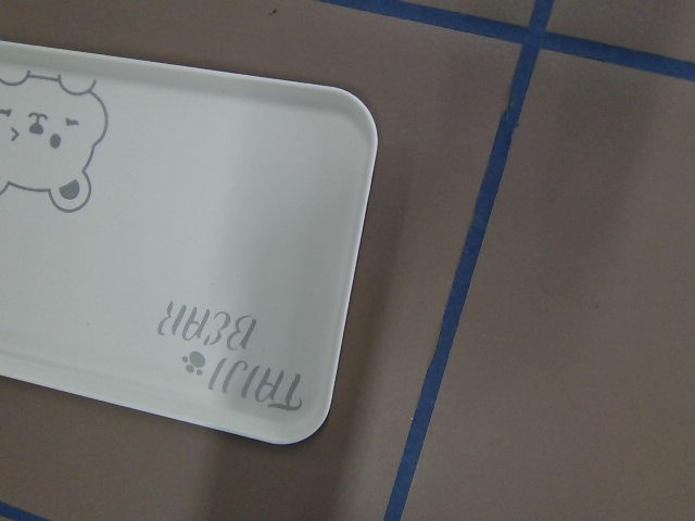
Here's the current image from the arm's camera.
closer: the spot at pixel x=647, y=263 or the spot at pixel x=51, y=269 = spot at pixel x=647, y=263
